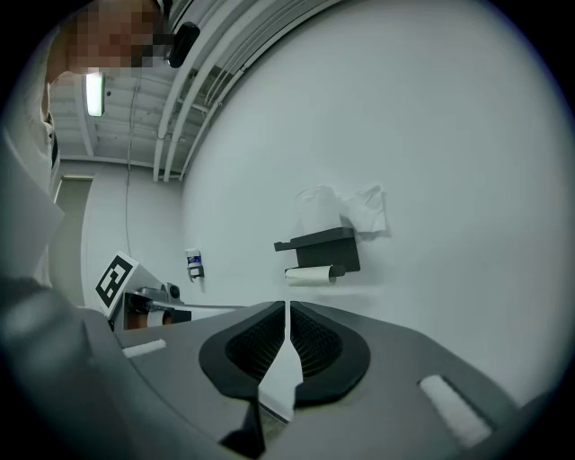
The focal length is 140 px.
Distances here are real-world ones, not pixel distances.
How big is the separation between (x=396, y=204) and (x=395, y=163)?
9.0cm

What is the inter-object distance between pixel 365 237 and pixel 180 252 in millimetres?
2241

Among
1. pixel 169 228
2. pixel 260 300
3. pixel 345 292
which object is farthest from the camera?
pixel 169 228

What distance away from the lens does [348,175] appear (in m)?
0.294

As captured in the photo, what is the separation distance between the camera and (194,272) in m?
0.943

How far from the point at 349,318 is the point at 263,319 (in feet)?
0.177

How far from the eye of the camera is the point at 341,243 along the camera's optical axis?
0.306 m

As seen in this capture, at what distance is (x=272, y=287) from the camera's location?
1.480 ft

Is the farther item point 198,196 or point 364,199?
point 198,196

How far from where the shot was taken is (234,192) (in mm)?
632

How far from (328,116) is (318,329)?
47.0 cm

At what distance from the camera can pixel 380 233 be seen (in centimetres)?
25.2

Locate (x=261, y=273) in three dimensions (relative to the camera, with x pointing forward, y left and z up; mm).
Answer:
(488, 96, -160)

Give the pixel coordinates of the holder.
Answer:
(328, 247)

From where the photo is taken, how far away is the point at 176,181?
5.910 feet

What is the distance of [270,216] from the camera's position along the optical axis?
458mm

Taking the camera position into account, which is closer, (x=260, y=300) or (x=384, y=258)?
(x=384, y=258)

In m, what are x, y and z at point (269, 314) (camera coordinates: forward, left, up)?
(0.081, 0.012, -0.056)
